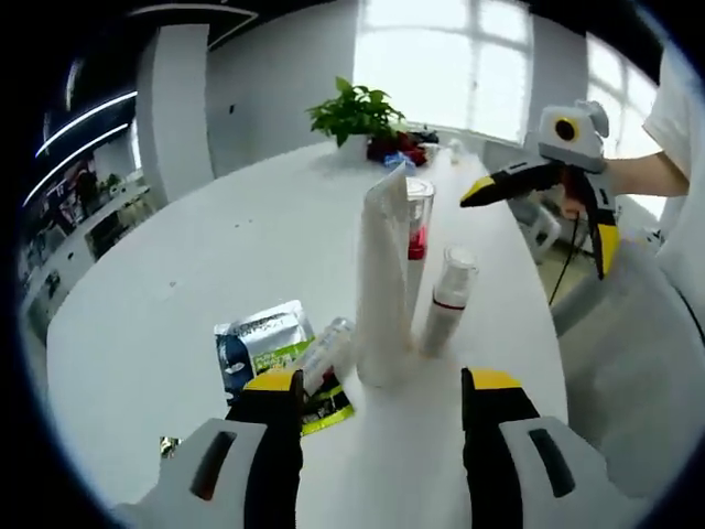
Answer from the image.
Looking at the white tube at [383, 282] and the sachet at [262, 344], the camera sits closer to the white tube.
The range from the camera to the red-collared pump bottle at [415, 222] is 15cm.
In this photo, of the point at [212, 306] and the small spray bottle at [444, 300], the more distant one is the point at [212, 306].
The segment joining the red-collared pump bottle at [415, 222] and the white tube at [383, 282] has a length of 7cm.
